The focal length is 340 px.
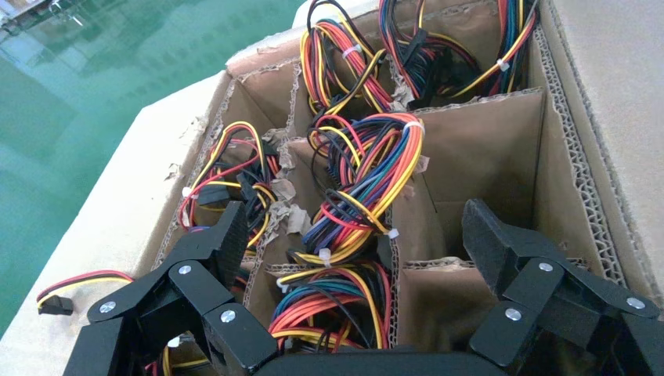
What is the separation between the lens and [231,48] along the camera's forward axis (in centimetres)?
241.9

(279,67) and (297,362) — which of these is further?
(279,67)

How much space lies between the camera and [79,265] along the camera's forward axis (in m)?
0.251

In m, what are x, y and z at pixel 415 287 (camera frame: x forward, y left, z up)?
(0.172, -0.042, -0.048)

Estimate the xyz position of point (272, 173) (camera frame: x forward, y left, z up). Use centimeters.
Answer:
(24.9, 4.4, 1.4)

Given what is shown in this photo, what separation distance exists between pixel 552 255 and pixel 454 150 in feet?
0.408

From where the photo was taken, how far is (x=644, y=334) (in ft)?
0.264

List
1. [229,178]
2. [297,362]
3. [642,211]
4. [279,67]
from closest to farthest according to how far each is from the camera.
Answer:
[297,362] < [642,211] < [229,178] < [279,67]

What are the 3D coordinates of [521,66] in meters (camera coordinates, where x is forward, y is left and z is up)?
(0.215, -0.119, 0.080)

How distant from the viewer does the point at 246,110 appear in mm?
322

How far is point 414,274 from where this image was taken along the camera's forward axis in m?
0.162

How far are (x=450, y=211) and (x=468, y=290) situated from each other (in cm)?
12.6

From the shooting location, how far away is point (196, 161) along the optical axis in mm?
270

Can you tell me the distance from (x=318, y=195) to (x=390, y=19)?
0.137m

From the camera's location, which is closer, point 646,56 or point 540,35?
point 646,56

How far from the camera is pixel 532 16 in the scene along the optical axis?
0.200 meters

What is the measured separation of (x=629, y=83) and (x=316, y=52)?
16.5cm

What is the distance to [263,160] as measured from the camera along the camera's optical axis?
0.231m

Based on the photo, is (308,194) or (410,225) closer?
(410,225)

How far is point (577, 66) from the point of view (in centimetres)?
16.1

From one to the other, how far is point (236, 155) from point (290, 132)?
5.3cm

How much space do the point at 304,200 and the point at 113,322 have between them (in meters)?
0.163

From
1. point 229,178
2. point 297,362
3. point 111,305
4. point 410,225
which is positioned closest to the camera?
point 297,362
